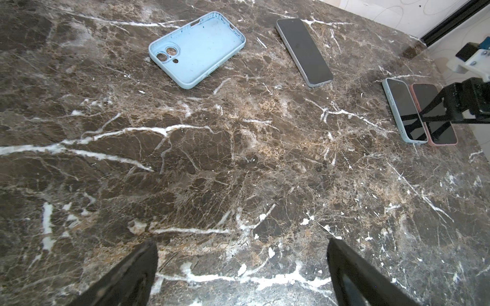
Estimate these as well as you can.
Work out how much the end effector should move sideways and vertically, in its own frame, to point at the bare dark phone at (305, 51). Right 12.8 cm; up 10.3 cm
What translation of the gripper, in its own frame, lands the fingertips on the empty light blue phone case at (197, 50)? Left 6.6 cm; up 10.1 cm; forward 24.1 cm
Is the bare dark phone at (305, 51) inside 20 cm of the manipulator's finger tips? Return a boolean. False
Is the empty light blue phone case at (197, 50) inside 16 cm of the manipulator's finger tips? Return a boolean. False
